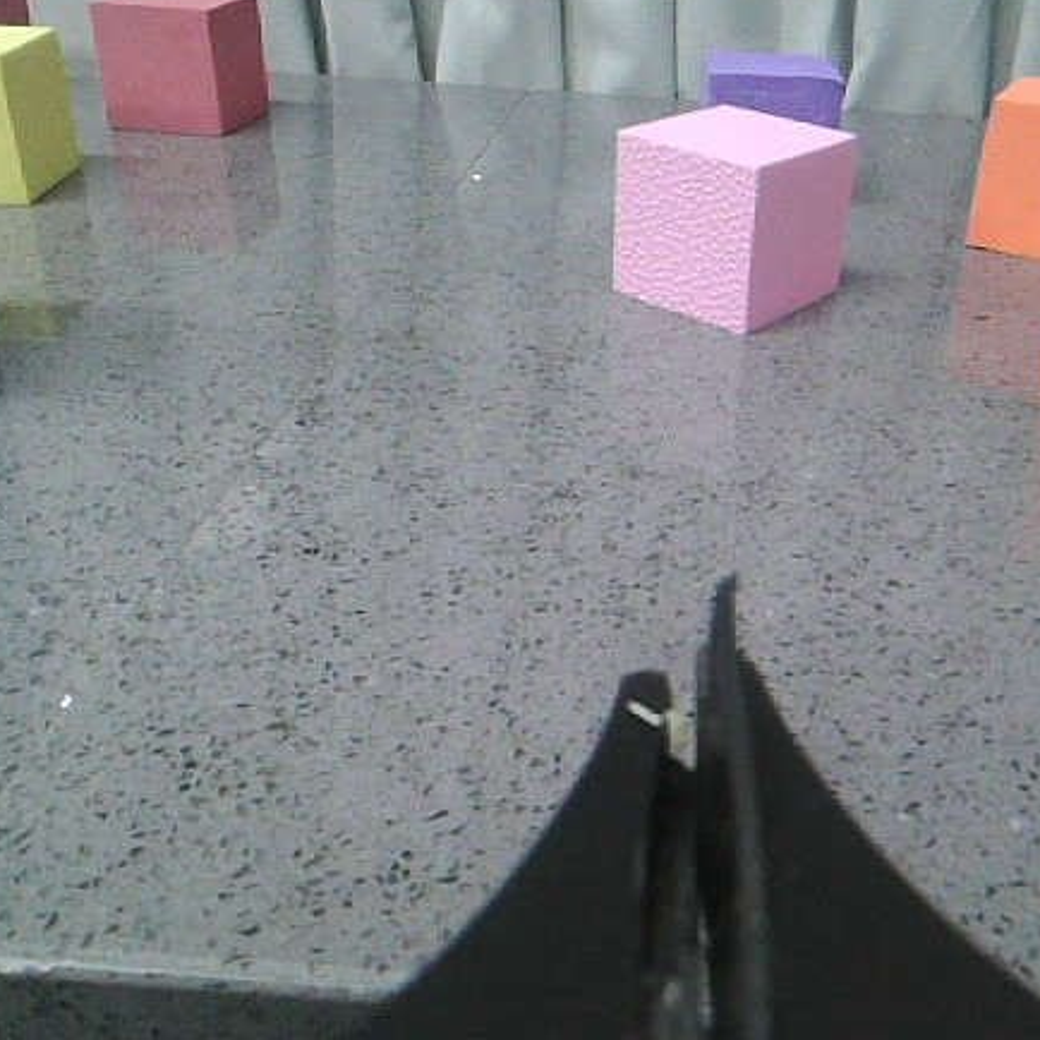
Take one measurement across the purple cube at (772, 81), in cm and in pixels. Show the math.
Physical span ≈ 5.9 cm
Edge pixels: (707, 69), (841, 95)
Span in the image = sqrt((841 - 707)^2 + (95 - 69)^2) = 136 px
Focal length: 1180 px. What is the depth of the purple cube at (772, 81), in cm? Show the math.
Depth = focal length * physical span / span in the image = 1180 * 5.9 / 136 = 51.2 cm
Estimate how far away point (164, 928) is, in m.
0.185
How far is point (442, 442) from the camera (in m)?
0.327
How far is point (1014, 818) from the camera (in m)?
0.213
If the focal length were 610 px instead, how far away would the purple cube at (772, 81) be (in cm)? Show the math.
Depth = focal length * physical span / span in the image = 610 * 5.9 / 136 = 26.5 cm
